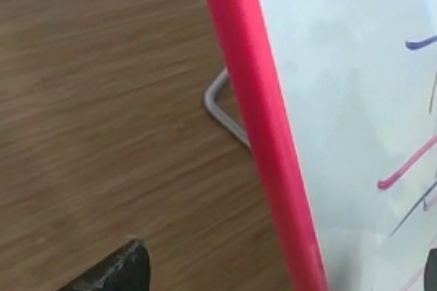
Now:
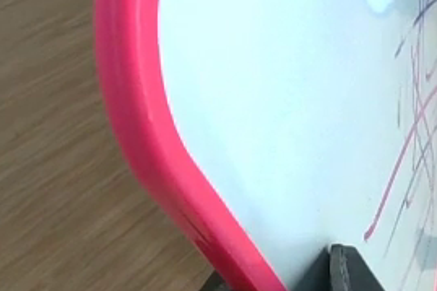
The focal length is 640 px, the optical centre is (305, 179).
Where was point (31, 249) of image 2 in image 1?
[35, 195]
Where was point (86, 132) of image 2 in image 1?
[110, 94]
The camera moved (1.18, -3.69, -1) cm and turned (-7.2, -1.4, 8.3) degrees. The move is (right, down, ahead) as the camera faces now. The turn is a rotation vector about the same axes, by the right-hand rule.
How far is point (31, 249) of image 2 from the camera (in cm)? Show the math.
In image 1: (35, 195)
Lens distortion: small
With the camera's turn undone = (35, 195) rotated by (7.2, 1.4, -8.3) degrees = (52, 152)
Shift in y = 152 - 249 = -97 px
Pixels from centre = 152 - 179 = -27 px
Depth = (focal length * move down - pixels from centre * move ahead) / shift = (640 * (-3.69) - (-27) * (-1)) / (-97) = (-2361.6 - 27) / (-97) = -2388.6 / (-97) = 24.6 cm
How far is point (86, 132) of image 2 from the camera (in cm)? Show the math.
In image 1: (110, 94)
Lens distortion: small
With the camera's turn undone = (110, 94) rotated by (7.2, 1.4, -8.3) degrees = (107, 40)
Shift in y = 40 - 132 = -92 px
Pixels from centre = 40 - 179 = -139 px
Depth = (focal length * move down - pixels from centre * move ahead) / shift = (640 * (-3.69) - (-139) * (-1)) / (-92) = (-2361.6 - 139) / (-92) = -2500.6 / (-92) = 27.2 cm
